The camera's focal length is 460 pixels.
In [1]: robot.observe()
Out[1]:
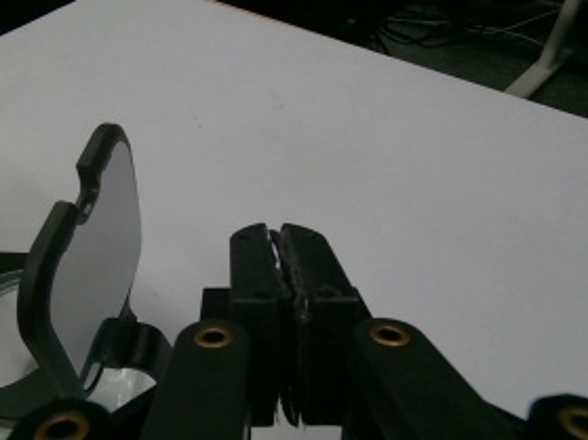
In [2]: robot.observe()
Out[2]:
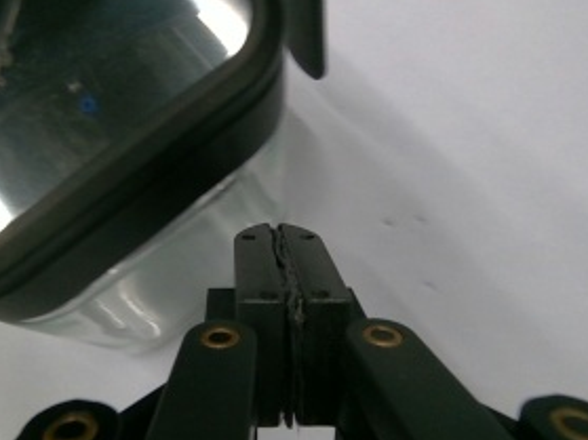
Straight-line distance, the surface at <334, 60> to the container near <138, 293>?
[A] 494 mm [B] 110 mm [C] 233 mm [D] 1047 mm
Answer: B
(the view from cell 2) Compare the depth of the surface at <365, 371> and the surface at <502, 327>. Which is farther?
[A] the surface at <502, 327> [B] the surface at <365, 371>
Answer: A
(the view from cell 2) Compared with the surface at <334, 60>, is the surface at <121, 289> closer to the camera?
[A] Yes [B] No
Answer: A
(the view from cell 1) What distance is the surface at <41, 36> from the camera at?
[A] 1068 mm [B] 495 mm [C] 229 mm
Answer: B
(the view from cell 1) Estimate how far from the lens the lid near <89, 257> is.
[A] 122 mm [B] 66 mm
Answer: A
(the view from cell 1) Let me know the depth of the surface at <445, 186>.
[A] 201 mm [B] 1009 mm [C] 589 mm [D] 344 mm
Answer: D
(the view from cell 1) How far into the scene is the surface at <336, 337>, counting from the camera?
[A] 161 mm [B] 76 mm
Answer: B
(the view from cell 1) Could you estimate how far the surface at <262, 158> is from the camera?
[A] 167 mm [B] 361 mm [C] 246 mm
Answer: B
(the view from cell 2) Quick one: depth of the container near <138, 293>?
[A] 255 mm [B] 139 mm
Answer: B
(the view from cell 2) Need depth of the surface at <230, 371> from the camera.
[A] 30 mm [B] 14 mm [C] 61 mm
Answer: C
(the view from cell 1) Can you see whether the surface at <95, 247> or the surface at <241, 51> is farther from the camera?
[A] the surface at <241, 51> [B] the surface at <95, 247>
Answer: A
